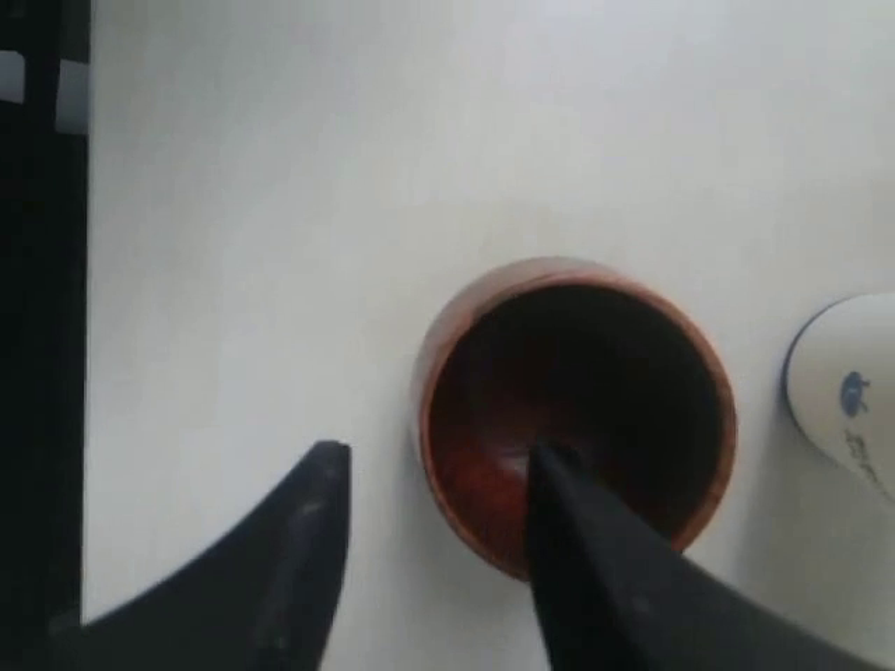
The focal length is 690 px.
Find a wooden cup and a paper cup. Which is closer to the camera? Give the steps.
Wooden cup: pixel (588, 362), depth ≈ 21.0 cm
Paper cup: pixel (846, 397), depth ≈ 17.6 cm
Comparison: 17.6 < 21.0
Answer: paper cup
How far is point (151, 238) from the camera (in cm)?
22.5
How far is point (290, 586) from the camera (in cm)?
7.8
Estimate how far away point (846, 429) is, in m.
0.176
